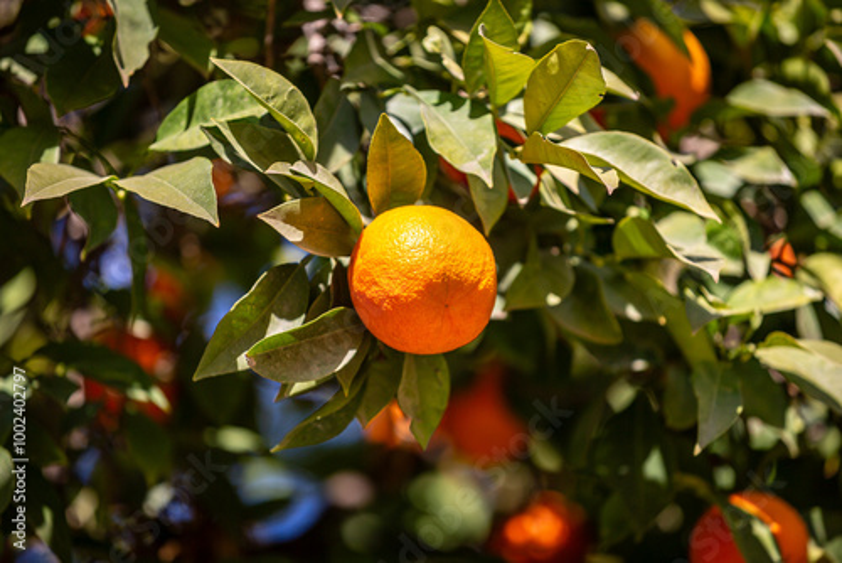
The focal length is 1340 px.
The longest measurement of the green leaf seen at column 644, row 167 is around 8 cm.
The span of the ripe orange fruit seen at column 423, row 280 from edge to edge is 7 cm.
